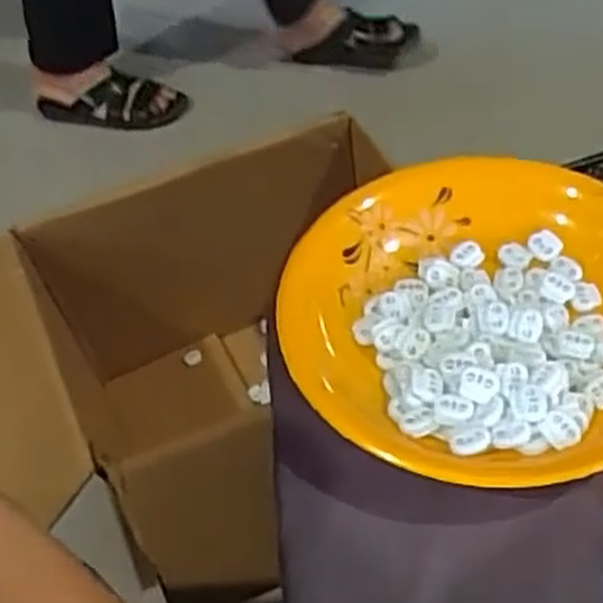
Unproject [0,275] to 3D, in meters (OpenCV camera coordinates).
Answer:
(-0.313, -0.022, 0.973)

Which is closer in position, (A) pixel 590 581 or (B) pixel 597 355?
(A) pixel 590 581

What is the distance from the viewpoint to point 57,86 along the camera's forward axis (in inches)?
68.40

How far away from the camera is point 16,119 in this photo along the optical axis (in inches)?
71.04

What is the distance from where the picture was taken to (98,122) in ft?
5.643

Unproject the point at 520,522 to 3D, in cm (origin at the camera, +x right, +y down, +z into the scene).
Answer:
(11.8, 11.9, 44.2)

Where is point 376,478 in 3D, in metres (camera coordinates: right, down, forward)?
(0.043, 0.102, 0.485)

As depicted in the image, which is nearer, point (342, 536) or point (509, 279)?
point (342, 536)

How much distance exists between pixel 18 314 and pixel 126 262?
0.270 metres

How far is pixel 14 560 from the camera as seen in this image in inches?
14.61

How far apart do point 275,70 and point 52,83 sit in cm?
42.8

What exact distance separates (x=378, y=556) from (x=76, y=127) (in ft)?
4.692

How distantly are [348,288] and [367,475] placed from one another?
0.123 m

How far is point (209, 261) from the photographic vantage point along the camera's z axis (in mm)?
1203

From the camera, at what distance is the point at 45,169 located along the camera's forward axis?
69.71 inches

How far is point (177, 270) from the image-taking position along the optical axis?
120.4cm

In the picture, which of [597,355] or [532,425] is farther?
[597,355]

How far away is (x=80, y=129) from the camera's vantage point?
1.721 m

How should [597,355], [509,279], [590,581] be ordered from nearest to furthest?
[590,581]
[597,355]
[509,279]

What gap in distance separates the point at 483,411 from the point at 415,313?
0.089 metres

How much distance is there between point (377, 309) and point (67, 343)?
0.717 metres

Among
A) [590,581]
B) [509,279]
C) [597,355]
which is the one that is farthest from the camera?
[509,279]

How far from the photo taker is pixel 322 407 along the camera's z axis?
0.462 m
